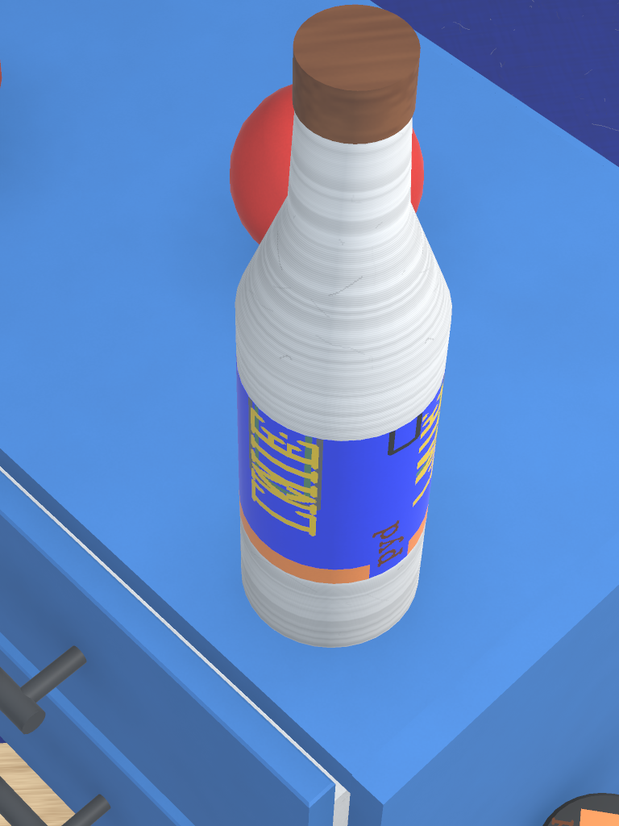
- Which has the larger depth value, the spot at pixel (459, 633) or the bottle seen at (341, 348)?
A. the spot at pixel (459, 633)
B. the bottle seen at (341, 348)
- A. the spot at pixel (459, 633)
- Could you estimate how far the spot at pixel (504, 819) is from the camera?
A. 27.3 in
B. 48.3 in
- A. 27.3 in
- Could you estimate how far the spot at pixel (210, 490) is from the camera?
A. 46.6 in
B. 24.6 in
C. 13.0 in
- B. 24.6 in
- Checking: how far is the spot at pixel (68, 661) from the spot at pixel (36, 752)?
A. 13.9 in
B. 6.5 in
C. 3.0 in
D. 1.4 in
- B. 6.5 in
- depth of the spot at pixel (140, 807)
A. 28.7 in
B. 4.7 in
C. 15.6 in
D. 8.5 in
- A. 28.7 in
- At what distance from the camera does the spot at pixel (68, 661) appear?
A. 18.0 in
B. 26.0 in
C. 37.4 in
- B. 26.0 in
